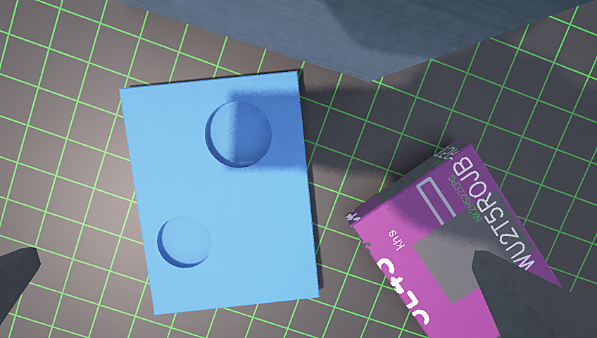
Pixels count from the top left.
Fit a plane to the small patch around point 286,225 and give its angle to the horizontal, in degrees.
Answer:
0
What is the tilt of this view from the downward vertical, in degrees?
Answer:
8
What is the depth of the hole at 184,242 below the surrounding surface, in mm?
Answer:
4
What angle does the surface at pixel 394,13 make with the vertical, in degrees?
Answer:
0
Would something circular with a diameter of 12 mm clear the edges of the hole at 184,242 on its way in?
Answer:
Yes
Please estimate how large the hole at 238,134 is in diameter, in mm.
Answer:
30
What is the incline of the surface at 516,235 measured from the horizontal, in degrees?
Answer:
0
